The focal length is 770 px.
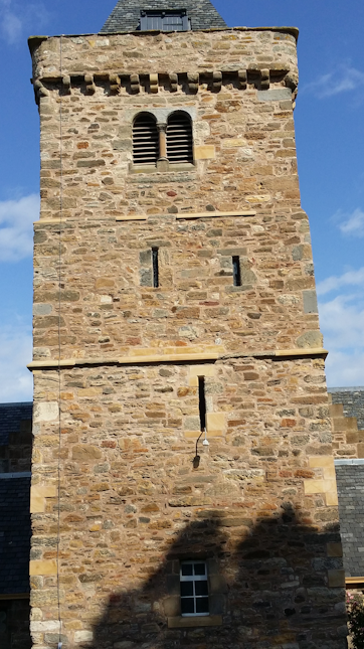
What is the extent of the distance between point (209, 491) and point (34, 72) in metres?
9.05

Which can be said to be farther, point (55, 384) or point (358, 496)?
point (358, 496)

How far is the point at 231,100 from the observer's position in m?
15.7

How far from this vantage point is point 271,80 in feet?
51.8

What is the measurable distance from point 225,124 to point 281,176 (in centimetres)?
158

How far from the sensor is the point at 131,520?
1328 cm

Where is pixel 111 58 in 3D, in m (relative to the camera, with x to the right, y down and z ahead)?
(-1.43, -5.37, 15.64)

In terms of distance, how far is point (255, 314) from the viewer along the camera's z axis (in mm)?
14331

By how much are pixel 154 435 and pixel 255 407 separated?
1.87m

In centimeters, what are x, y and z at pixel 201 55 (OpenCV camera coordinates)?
(40, -546, 1569)

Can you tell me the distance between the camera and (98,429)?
45.1ft

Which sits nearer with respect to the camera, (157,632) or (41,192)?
(157,632)

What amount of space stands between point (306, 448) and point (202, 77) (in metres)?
7.67

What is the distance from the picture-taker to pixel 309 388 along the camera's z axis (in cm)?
1386

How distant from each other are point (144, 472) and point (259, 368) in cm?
276

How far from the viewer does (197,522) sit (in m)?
13.2

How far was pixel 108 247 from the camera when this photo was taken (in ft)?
48.5

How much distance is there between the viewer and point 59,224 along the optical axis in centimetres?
1491

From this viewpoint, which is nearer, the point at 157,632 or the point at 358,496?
the point at 157,632

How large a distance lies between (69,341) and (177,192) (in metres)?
3.60

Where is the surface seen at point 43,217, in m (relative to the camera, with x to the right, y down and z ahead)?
(-2.67, -2.06, 15.01)
